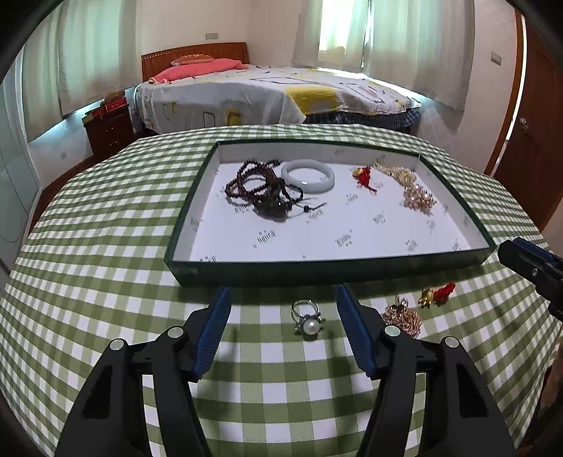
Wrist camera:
**What depth would a depth sensor at the camera report for the point at column 247, row 215?
1: 31 inches 2: 9 inches 3: 13 inches 4: 20 inches**
2: 9 inches

**Can you see whether the point at column 269, row 365 or the point at column 179, row 148 is farther from the camera?
1: the point at column 179, row 148 2: the point at column 269, row 365**
1: the point at column 179, row 148

**Please estimate how far the point at column 179, row 148 lies from the point at column 269, row 365.
1: 10 inches 2: 15 inches**
2: 15 inches

**How far is the point at column 334, row 70 from me, looking through this camera?
1: 107 inches 2: 58 inches 3: 32 inches 4: 17 inches**
2: 58 inches

